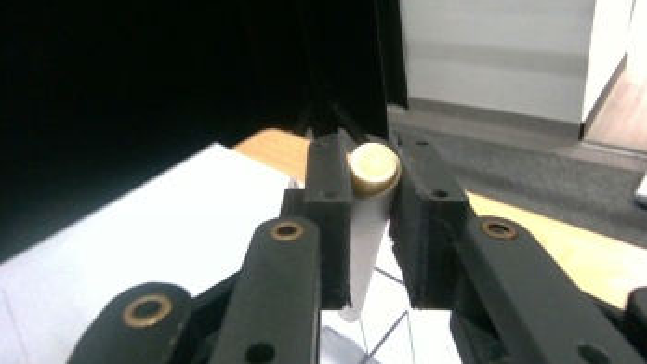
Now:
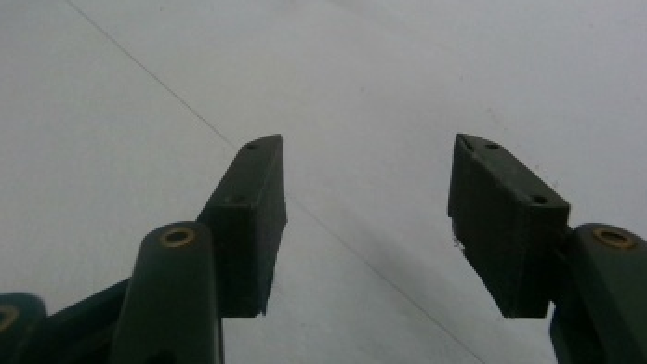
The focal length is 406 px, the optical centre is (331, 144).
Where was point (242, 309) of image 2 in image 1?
on the gripper
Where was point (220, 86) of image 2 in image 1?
out of view
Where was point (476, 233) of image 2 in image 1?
on the gripper
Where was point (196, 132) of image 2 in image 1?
out of view
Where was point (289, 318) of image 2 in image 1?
out of view
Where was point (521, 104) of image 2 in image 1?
out of view
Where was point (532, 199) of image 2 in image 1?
on the gripper
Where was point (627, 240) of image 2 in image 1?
on the gripper
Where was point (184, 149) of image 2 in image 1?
out of view
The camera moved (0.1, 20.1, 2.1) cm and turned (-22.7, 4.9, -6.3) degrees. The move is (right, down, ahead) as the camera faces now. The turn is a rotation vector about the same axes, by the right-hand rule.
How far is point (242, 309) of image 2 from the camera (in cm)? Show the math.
In image 1: it moves with the camera, so can't triangulate
Depth by eye ~ 7.4 cm
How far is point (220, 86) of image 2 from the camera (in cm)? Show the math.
In image 1: out of view, so can't triangulate
Depth by eye ~ 19.1 cm
